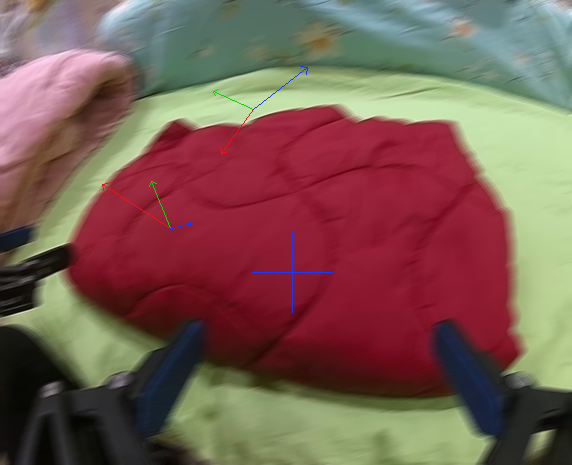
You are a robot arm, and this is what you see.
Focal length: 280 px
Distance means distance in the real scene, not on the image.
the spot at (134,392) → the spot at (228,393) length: 7.4in
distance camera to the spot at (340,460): 6.4in
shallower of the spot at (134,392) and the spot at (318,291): the spot at (134,392)
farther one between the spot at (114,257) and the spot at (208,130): the spot at (208,130)
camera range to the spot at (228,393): 8.9in
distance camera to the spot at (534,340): 6.5in
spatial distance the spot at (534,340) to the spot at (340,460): 7.7in
